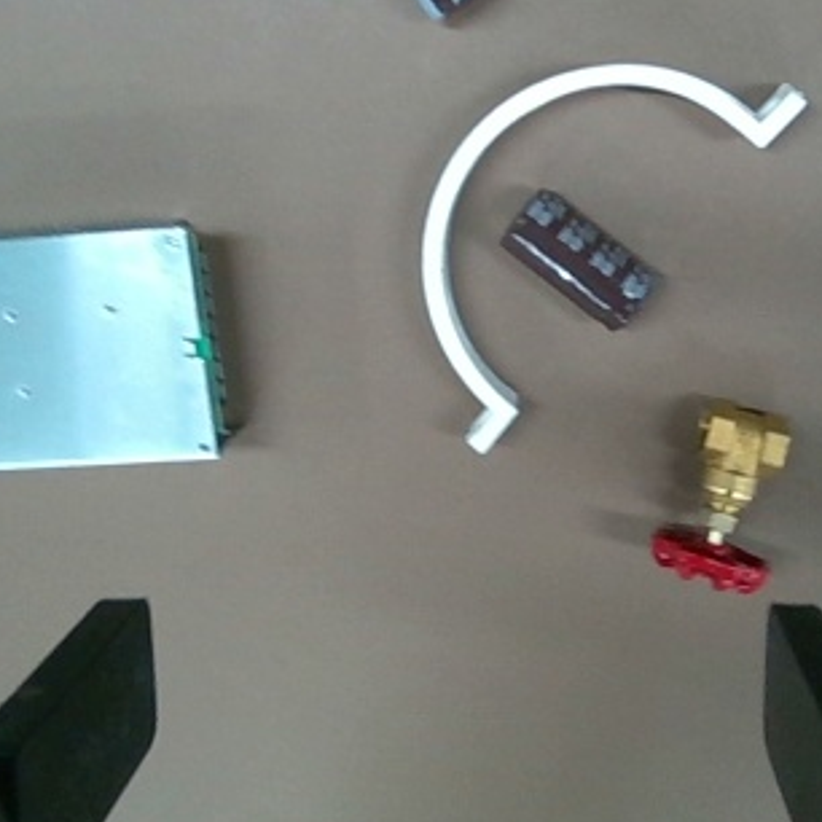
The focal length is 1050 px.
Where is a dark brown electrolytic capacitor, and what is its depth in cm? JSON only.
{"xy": [554, 240], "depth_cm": 42.1}
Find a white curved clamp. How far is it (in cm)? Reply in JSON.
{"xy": [780, 108], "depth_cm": 40.9}
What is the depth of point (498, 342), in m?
0.46
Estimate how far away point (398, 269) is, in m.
0.45
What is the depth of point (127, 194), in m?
0.45
